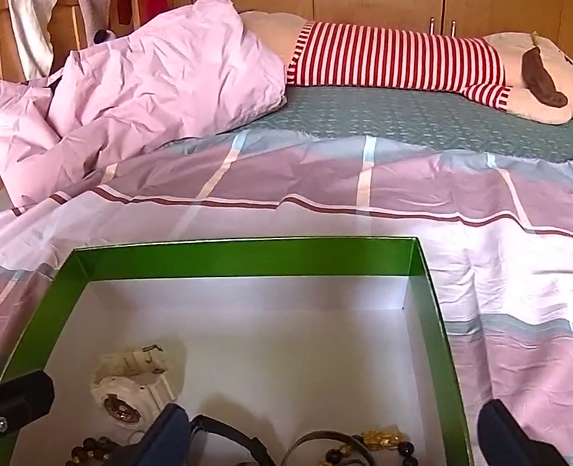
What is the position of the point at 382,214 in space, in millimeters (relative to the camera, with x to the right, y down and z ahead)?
(106, -22, 417)

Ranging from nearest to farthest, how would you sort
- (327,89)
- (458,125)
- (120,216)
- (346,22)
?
(120,216), (458,125), (327,89), (346,22)

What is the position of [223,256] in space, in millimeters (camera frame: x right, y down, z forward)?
(-47, 17, 281)

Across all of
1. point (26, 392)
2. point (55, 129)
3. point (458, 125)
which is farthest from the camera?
point (458, 125)

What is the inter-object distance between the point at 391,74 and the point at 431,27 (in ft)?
1.037

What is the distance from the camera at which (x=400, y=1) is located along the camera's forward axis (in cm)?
96.3

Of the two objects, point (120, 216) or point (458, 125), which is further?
point (458, 125)

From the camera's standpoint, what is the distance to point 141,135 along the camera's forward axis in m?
0.576

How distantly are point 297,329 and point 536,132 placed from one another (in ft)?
2.307

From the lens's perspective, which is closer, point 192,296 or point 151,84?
point 192,296

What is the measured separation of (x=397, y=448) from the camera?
0.199 metres

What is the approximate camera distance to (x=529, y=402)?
0.207m

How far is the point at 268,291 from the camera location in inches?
11.60

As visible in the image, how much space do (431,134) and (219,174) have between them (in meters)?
0.368

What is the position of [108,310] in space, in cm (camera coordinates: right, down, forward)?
(-16.7, 6.5, 32.4)

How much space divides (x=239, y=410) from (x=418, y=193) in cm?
33.5

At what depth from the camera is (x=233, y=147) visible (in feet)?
1.875

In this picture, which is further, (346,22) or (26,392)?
(346,22)

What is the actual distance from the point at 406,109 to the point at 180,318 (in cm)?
64.5

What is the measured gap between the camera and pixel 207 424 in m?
0.208

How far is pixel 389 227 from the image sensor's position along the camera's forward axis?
15.61 inches

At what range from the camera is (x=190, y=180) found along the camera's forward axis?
52.3 cm

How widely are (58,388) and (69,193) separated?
13.48 inches
